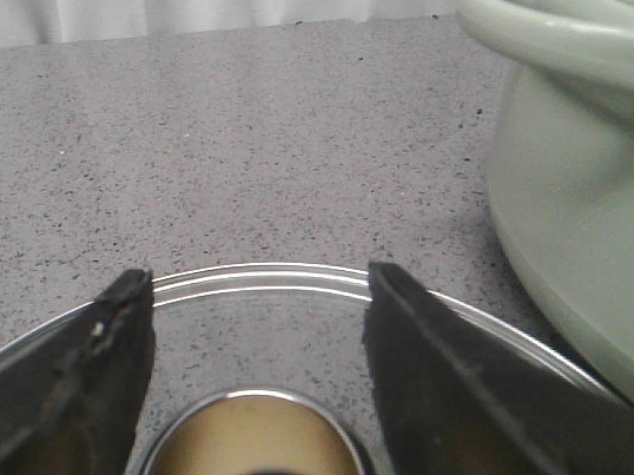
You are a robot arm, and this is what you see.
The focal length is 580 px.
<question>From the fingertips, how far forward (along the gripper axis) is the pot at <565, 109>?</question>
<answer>2.4in</answer>
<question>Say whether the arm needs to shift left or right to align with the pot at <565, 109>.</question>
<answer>Right</answer>
